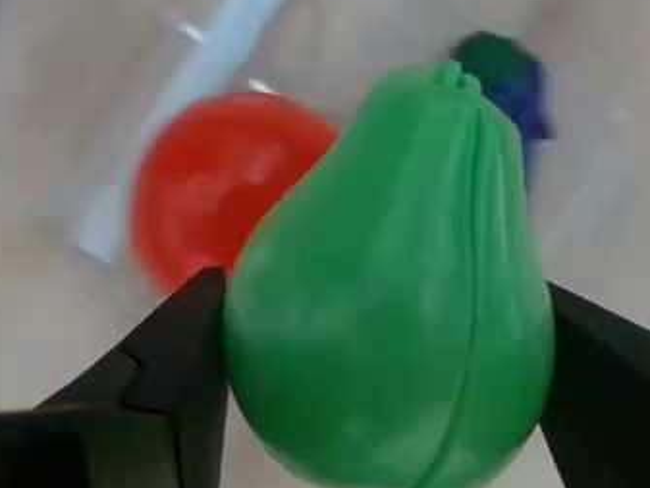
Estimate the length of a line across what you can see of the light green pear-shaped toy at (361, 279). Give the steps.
Actual span ≈ 4.1 cm
Edge pixels: (229, 290), (538, 266)
Span in the image = √((538 − 229)² + (290 − 266)²) = 310 px
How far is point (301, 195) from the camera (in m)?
0.087
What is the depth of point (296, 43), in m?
0.168
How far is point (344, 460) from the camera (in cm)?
7.9
